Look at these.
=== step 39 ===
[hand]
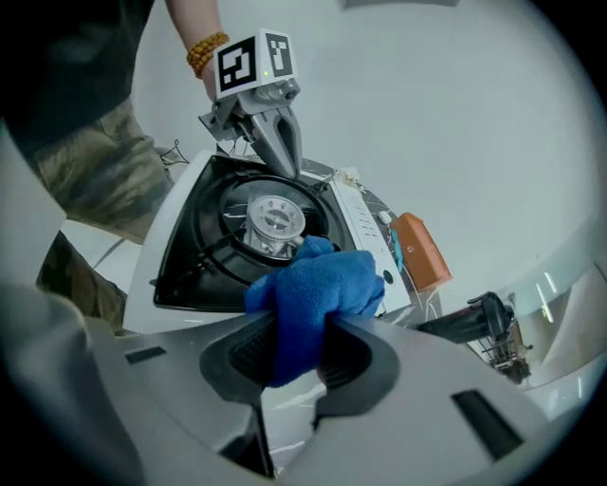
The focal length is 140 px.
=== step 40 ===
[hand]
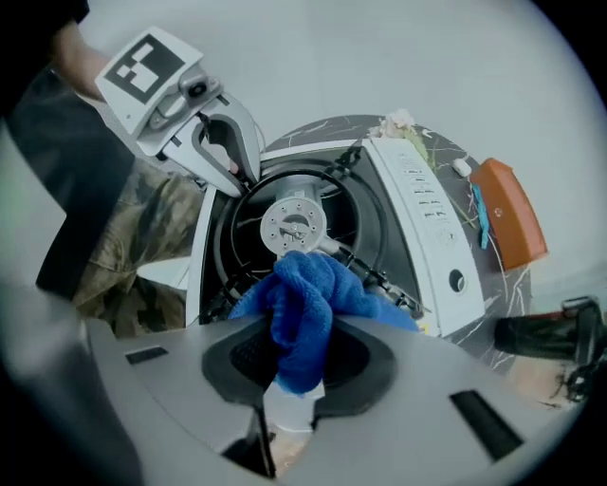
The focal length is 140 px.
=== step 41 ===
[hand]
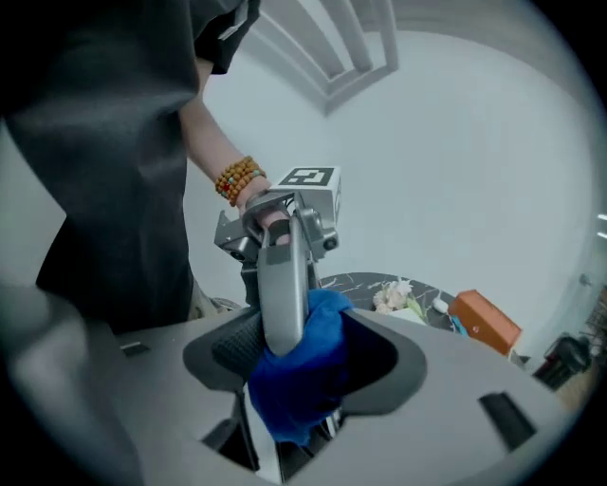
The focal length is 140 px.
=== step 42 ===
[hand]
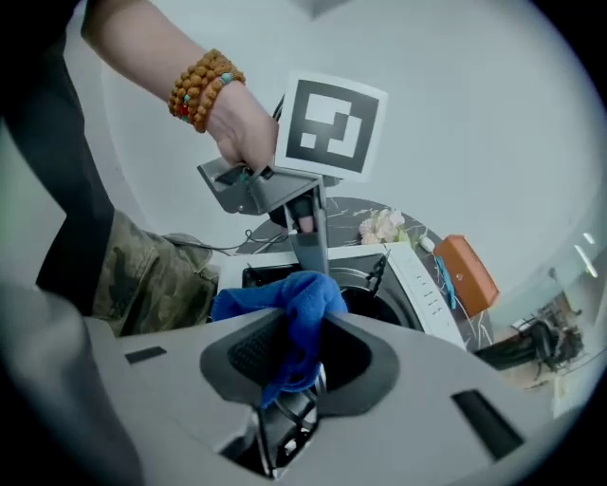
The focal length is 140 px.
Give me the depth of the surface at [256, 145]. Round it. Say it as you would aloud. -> Nine centimetres
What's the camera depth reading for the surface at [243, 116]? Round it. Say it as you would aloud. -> Eight centimetres
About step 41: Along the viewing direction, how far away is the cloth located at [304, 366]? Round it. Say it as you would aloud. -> Six centimetres
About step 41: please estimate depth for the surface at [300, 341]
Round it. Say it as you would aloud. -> Seven centimetres
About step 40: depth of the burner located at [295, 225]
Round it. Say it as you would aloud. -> Fifteen centimetres
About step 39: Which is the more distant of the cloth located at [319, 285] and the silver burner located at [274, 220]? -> The silver burner
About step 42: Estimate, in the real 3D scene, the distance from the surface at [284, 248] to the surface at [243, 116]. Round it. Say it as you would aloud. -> Twenty-three centimetres
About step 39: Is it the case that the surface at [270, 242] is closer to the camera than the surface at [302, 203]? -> Yes
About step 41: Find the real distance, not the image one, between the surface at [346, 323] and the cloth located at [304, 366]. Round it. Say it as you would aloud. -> Four centimetres
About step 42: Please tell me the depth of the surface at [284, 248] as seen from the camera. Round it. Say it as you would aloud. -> Twenty-eight centimetres
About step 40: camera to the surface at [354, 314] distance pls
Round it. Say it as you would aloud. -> Nine centimetres
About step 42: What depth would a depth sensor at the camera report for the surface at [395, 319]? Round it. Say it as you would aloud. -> Fourteen centimetres
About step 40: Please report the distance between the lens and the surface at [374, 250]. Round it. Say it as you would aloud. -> Twelve centimetres
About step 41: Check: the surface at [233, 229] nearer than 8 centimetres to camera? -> No
